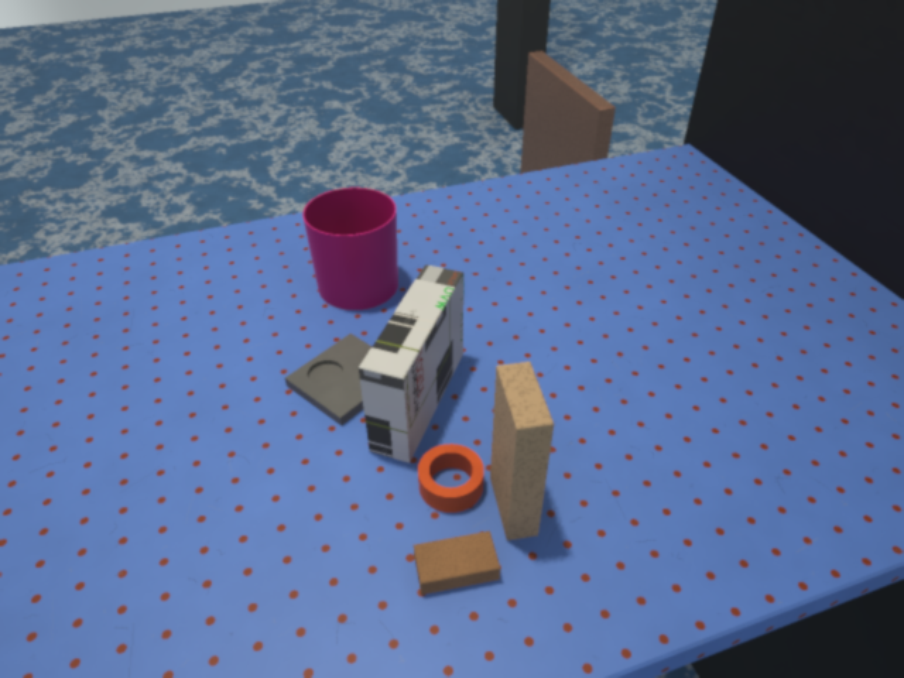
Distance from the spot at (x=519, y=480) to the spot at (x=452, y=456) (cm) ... 9.3
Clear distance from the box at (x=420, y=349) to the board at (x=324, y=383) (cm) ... 0.4
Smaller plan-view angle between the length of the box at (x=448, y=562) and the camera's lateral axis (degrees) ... 12
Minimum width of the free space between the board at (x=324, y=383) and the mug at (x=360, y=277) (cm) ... 4.5
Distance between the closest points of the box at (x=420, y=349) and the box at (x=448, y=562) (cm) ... 7.9
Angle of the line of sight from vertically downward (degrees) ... 48
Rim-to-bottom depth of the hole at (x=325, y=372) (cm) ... 0.5
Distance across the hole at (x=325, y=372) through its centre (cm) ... 3.1
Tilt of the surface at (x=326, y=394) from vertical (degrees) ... 90
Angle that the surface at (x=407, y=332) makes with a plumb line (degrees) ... 90
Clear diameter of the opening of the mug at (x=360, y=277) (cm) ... 8.4
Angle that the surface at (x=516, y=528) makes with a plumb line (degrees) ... 0
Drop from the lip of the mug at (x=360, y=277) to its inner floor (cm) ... 8.1
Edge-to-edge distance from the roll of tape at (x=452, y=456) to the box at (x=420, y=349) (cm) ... 1.4
